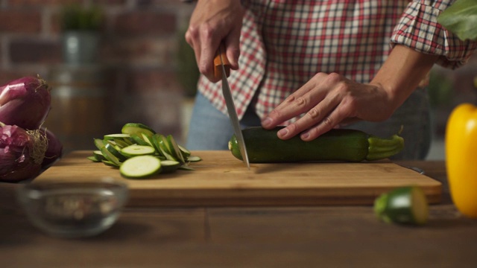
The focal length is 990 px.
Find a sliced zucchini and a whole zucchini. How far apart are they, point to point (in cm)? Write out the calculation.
Sliced zucchini: pixel (402, 206), depth ≈ 105.2 cm
Whole zucchini: pixel (315, 147), depth ≈ 133.2 cm
Gap across the image ≈ 9.2 cm
Depth gap = 133.2 − 105.2 = 28.0 cm
Straight-line distance = √(gap across the image² + depth gap²) = √(9.2² + 28.0²) = 29.5 cm
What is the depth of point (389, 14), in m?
1.58
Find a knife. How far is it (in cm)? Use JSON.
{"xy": [229, 100], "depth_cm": 132.0}
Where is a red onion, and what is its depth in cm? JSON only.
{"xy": [51, 148], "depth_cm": 132.9}
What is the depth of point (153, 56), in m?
2.68
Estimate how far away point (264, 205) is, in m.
1.16
